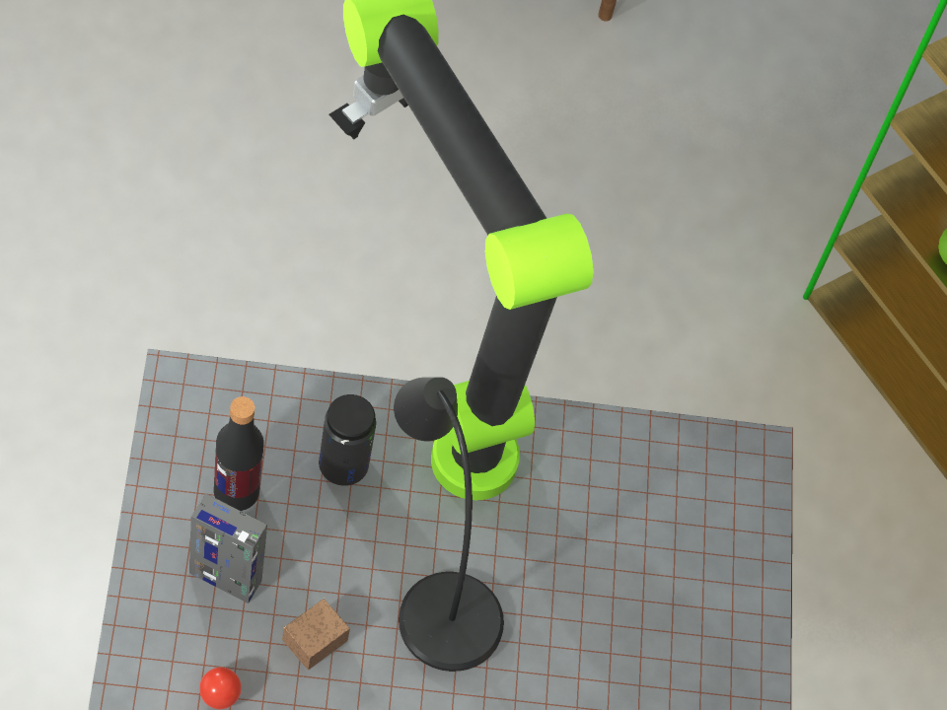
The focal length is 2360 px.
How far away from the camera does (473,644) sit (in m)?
3.01

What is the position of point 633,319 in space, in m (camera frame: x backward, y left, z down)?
(-4.318, -0.293, -0.064)

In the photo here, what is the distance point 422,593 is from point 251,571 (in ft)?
0.78

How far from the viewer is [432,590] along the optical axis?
3044 mm

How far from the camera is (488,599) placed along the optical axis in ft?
10.00

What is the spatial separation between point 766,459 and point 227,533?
0.78m

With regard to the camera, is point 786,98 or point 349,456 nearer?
point 349,456

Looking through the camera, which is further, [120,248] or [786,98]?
[786,98]

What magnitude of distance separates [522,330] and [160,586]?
61.8 centimetres

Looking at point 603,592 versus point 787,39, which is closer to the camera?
point 603,592

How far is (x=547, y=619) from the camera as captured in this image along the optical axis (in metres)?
3.06

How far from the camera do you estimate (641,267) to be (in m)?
4.38

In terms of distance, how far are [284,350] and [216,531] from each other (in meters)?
1.33

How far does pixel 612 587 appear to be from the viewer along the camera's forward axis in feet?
10.16

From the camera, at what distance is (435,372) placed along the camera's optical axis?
421.5 cm

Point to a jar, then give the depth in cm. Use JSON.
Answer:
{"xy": [347, 440], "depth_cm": 301.1}

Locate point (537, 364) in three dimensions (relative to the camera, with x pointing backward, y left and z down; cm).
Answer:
(-424.8, -11.4, 1.7)

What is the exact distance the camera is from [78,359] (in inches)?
163.08
